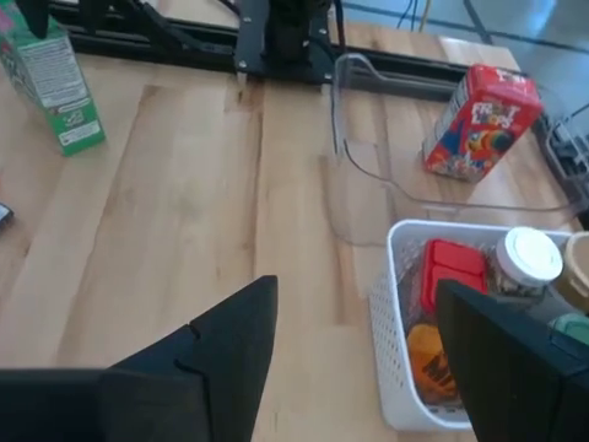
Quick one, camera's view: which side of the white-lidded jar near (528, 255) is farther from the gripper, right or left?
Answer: Right
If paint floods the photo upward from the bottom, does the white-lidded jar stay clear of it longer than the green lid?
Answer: Yes
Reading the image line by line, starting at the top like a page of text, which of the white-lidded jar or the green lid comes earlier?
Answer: The white-lidded jar
